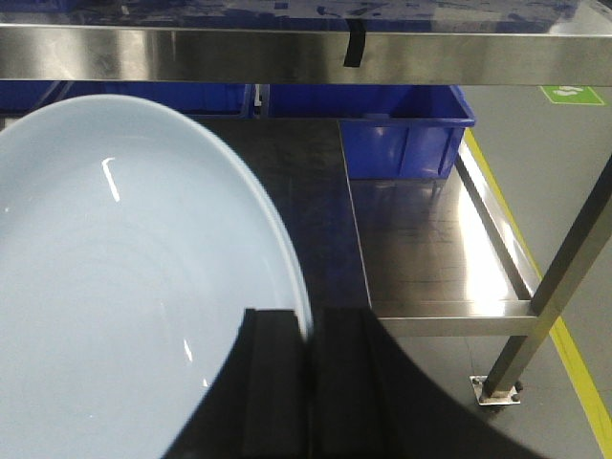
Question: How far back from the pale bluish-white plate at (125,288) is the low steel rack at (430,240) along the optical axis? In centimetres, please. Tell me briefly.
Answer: Just about 89.5 cm.

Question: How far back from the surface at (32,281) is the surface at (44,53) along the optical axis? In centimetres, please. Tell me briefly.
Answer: Just about 32.7 cm.

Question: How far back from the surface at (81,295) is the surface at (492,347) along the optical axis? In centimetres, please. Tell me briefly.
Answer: Just about 111.7 cm.

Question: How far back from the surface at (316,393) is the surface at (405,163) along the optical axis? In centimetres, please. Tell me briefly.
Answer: Just about 111.8 cm.

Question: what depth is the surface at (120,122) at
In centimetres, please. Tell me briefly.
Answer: Around 15.8 cm.

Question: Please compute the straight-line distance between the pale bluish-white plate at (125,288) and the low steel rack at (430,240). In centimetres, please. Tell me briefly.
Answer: The distance is about 95.7 cm.

